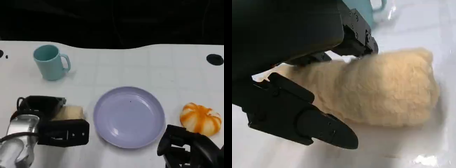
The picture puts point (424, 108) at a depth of 0.12 metres.
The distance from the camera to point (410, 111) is 0.12 metres.
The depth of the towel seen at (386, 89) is 0.12 metres.
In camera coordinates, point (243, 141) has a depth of 0.23 metres.
